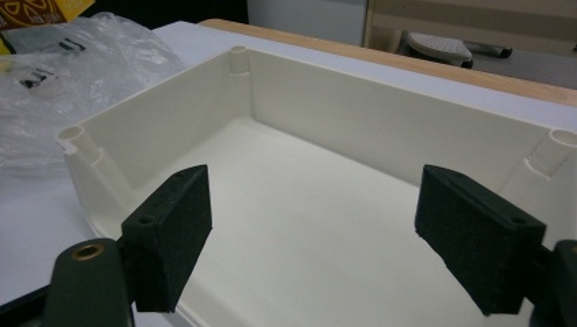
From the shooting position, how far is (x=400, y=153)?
0.253m

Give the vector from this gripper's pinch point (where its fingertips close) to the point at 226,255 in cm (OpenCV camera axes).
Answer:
(-5.3, 6.0, 10.2)

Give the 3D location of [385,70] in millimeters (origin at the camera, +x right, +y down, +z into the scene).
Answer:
(141, -134, 426)

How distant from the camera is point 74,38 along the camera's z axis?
386 millimetres

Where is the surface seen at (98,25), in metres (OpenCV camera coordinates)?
(-0.258, -0.188, 0.399)

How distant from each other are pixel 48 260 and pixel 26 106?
0.666ft

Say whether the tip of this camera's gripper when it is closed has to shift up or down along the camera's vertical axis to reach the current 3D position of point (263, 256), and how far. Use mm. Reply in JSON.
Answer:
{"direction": "down", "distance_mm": 61}

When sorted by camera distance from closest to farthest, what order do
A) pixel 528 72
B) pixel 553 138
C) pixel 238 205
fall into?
1. pixel 553 138
2. pixel 238 205
3. pixel 528 72

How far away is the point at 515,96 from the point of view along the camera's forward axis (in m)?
0.361

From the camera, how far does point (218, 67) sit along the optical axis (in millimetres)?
295

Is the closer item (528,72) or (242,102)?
(242,102)

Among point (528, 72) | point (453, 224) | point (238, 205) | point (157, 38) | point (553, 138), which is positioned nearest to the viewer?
point (453, 224)

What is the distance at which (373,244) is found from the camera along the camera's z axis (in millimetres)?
216

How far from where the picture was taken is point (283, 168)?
0.282 metres

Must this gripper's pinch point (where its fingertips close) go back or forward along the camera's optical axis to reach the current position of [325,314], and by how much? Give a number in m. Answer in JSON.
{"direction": "forward", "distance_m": 0.069}

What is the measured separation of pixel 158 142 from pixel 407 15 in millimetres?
1397

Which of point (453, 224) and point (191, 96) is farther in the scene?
point (191, 96)

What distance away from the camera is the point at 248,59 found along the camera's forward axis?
0.999 feet

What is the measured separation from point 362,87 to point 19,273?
11.56 inches

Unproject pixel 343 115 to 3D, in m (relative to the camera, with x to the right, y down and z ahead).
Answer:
(0.051, -0.044, 0.270)

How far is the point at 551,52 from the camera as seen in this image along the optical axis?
110.4 cm

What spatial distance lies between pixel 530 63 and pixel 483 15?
32.07 inches

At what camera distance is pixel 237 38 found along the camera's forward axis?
0.554m

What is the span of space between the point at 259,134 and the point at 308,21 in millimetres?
1442

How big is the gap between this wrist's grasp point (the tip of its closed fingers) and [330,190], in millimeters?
150

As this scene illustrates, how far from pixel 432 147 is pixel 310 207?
108mm

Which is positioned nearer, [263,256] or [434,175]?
[434,175]
